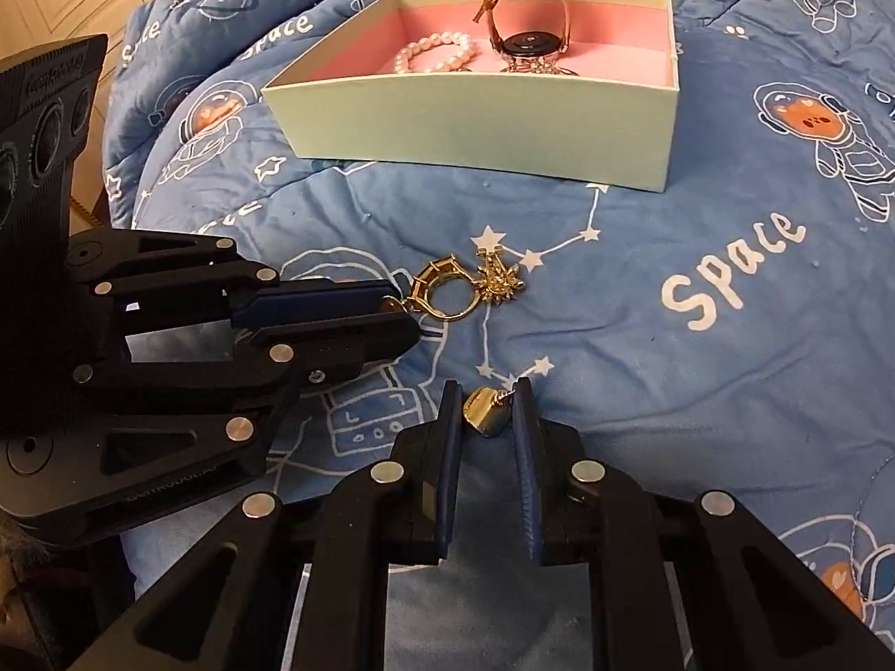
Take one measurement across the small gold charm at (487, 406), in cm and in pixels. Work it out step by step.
Real size ≈ 1.4 cm
Edge pixels: (482, 435), (491, 388)
Apparent size = √((491 - 482)² + (435 - 388)²) = 48 px
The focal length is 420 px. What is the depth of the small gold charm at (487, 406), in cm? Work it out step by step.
Distance from the camera = focal length × real size / apparent size = 420 × 1.4 / 48 = 12.2 cm
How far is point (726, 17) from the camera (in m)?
0.24
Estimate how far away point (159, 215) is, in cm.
21.0
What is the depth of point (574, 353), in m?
0.13
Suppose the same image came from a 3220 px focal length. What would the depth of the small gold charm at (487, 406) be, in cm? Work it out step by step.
Distance from the camera = focal length × real size / apparent size = 3220 × 1.4 / 48 = 93.9 cm
